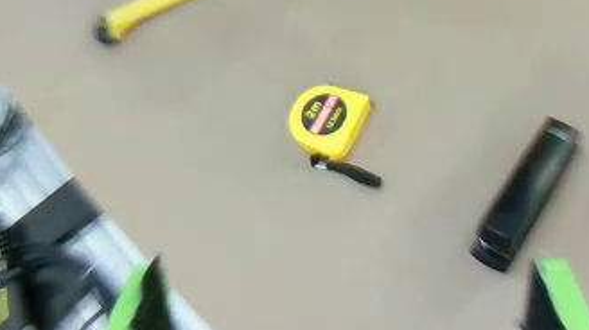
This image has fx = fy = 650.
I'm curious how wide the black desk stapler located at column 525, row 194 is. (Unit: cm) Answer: about 3.5cm
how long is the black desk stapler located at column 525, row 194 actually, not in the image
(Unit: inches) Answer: about 4.8in
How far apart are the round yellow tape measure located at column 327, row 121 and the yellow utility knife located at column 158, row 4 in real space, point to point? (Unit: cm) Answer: about 23.9cm
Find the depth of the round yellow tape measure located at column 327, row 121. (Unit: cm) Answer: about 53.0cm
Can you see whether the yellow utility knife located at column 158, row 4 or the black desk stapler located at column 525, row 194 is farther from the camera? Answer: the yellow utility knife
